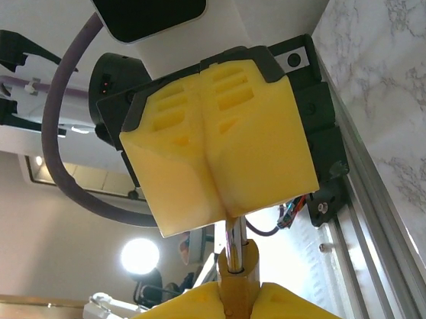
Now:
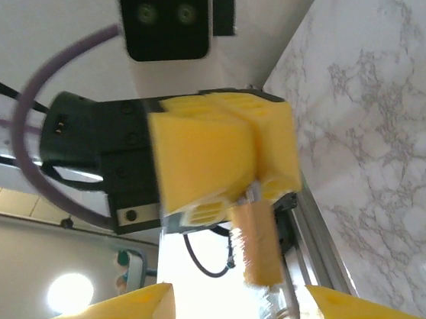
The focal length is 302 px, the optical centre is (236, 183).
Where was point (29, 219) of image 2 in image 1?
[101, 192]
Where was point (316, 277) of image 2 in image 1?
[371, 236]
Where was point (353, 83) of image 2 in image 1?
[415, 14]
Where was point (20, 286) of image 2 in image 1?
[100, 250]
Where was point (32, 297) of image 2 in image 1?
[110, 259]
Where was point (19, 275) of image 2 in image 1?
[98, 240]
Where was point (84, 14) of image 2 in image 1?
out of view
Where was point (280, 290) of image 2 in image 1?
[332, 249]
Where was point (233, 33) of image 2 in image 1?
out of view
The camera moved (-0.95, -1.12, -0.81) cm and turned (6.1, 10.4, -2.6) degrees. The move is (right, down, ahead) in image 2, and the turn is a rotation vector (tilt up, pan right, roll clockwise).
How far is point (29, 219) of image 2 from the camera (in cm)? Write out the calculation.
Match in image 1: (101, 192)
Lens distortion: small
With the camera's turn undone = (101, 192) rotated by (-6.1, -10.4, 2.6) degrees = (26, 219)
Disparity in x = 26 - 29 = -3 px, too small to triangulate
Depth ~ 289.0 cm
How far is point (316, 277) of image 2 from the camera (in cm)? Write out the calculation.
Match in image 1: (371, 236)
Lens distortion: small
With the camera's turn undone = (371, 236) rotated by (-6.1, -10.4, 2.6) degrees = (309, 270)
Disparity in x = 309 - 316 = -7 px, too small to triangulate
Depth ~ 32.3 cm
